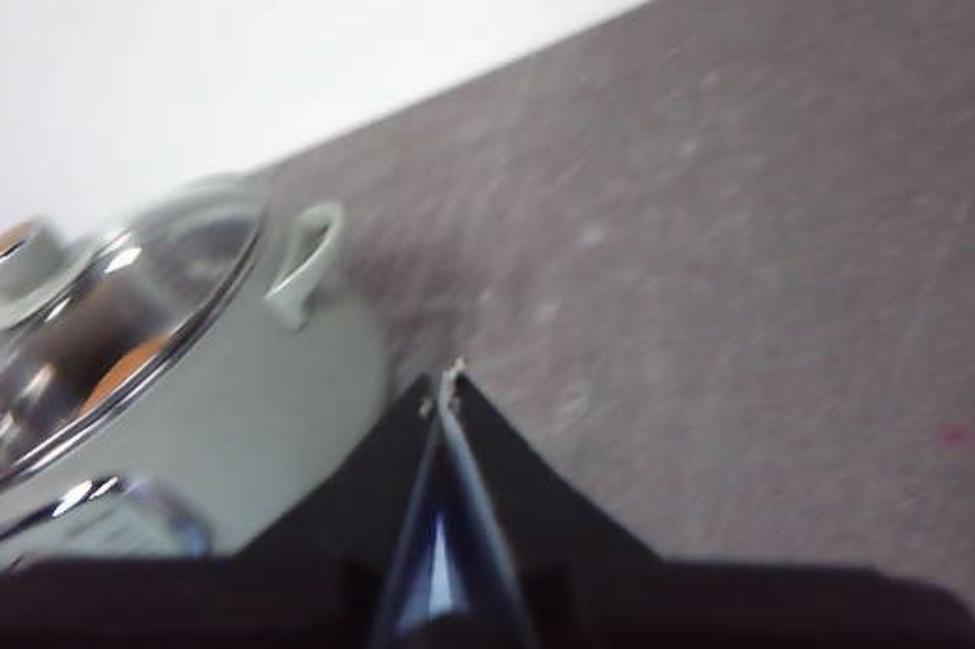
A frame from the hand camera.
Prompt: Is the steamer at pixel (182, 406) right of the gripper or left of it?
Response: left

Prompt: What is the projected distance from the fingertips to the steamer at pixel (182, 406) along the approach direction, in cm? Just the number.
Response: 19.7

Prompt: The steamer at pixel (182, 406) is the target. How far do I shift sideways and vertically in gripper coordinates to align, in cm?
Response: 11.1 to the left, 12.9 down

